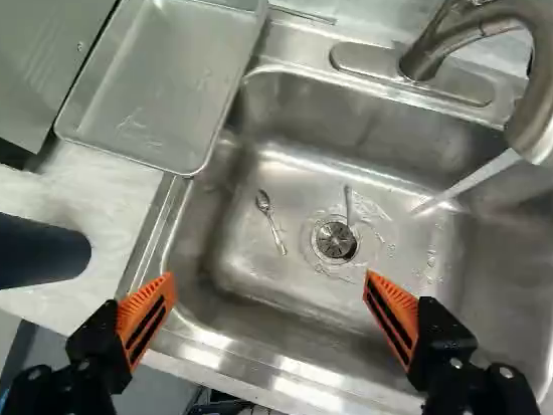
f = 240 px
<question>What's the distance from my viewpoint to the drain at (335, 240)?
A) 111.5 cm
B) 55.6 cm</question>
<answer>B</answer>
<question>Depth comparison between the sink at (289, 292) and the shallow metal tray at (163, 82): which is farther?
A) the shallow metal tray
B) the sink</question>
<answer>B</answer>
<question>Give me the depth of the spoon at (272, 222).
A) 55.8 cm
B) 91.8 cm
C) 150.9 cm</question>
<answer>A</answer>
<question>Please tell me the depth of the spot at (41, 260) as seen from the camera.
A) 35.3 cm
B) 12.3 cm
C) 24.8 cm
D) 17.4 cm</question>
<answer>C</answer>
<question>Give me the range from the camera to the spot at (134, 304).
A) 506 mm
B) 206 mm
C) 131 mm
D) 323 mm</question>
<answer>C</answer>
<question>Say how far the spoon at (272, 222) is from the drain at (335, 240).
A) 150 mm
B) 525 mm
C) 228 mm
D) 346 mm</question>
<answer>A</answer>
